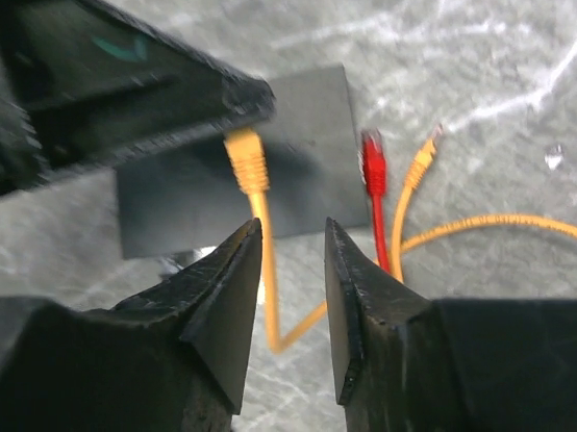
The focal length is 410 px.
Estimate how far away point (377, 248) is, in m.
0.24
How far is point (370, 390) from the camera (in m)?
0.06
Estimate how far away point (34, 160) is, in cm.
12.4
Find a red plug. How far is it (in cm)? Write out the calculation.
Location: (373, 156)
Endpoints: (372, 130), (376, 249)
Apparent size = √((376 − 372)² + (249 − 130)²) = 119 px
True size ≈ 7.7 cm
Depth = focal length × true size / apparent size = 410 × 7.7 / 119 = 26.5 cm
